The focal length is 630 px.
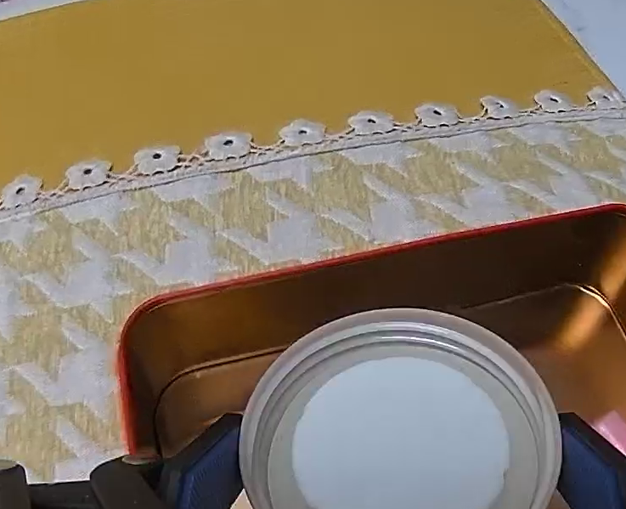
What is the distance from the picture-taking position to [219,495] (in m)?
0.12

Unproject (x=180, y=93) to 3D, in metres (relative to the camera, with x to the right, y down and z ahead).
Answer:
(-0.072, -0.086, 0.330)

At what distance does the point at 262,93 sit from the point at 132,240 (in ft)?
0.36

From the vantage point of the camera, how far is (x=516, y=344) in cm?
24.0

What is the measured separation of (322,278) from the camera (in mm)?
197

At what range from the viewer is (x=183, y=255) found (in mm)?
270

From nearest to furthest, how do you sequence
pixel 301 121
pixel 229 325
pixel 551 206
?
pixel 229 325 < pixel 551 206 < pixel 301 121

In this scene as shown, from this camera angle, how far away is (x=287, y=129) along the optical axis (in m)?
0.31

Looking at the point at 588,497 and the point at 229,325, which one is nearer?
the point at 588,497

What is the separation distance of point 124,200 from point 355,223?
10.8 centimetres

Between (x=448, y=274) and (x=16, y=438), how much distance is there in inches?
6.90

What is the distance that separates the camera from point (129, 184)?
0.959 ft

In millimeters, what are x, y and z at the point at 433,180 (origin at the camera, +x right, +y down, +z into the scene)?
(56, -35, 294)

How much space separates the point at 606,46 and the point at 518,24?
2.43 inches

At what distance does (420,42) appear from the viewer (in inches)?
14.09

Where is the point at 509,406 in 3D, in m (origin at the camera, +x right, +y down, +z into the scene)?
(0.046, 0.036, 0.143)

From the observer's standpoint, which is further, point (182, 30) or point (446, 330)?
point (182, 30)

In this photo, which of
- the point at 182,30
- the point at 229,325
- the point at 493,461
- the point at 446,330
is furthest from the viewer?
the point at 182,30

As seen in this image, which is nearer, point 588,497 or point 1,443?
point 588,497

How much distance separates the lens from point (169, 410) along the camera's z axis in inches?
8.60

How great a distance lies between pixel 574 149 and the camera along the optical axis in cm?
30.9

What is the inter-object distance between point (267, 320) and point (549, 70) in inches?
9.62

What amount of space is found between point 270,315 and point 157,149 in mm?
134
